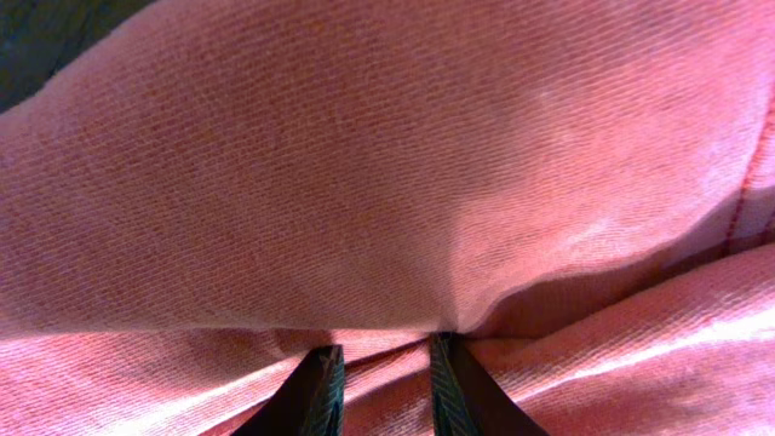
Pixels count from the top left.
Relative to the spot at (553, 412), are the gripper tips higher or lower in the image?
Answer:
In the image, the gripper tips appear higher than the spot at (553, 412).
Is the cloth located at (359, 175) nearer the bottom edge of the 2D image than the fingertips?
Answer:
No.
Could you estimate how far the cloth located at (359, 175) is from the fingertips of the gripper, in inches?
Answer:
The gap is 2.0 in.
